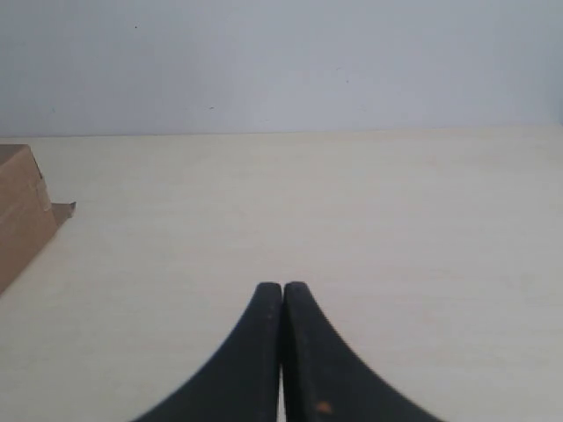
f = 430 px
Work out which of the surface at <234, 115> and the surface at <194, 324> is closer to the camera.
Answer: surface at <194, 324>
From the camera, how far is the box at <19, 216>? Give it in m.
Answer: 0.416
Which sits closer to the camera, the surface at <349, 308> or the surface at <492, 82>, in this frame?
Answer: surface at <349, 308>
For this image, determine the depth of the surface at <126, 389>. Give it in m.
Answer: 0.316
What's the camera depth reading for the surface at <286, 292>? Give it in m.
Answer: 0.109
